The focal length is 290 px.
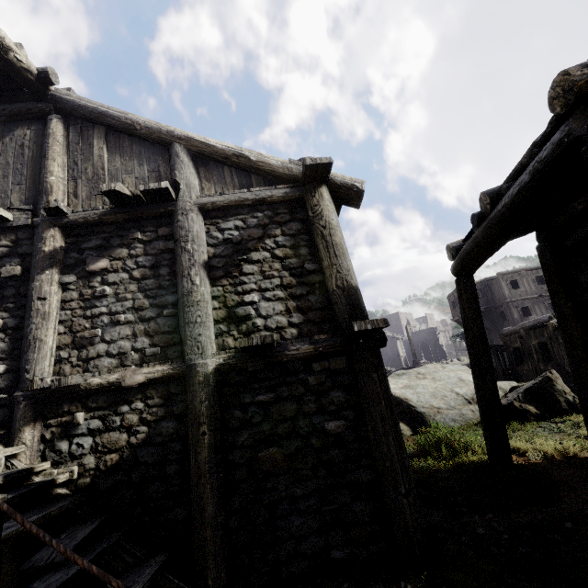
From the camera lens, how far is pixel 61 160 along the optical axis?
553 cm

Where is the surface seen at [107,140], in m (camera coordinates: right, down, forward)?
(-3.69, -3.05, 5.83)

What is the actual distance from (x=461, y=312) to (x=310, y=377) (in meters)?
4.72

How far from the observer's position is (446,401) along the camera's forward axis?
1131cm

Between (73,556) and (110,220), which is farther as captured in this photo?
(110,220)

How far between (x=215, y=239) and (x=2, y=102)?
5.42 metres

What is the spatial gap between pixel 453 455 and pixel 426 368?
22.5 ft

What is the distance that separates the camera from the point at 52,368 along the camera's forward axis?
439 cm

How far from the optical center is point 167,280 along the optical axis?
490cm

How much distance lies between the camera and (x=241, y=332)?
460 centimetres

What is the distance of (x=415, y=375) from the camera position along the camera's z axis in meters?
13.4

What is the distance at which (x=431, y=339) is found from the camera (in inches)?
2217

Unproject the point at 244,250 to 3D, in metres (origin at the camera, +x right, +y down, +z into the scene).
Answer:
(-0.85, -0.76, 5.09)

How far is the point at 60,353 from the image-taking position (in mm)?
4480

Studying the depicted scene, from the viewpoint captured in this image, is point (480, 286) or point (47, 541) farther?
point (480, 286)

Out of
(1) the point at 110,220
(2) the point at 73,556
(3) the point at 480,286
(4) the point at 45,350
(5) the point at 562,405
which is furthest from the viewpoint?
(3) the point at 480,286

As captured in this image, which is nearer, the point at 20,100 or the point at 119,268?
the point at 119,268

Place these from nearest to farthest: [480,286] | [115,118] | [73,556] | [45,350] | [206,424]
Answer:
[73,556] < [206,424] < [45,350] < [115,118] < [480,286]

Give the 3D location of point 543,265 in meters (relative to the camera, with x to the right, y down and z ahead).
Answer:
(5.84, -0.68, 6.89)

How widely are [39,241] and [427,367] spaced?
48.5ft

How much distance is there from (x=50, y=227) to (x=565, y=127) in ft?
24.3

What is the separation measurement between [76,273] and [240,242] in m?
2.78

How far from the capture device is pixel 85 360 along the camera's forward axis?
4441mm
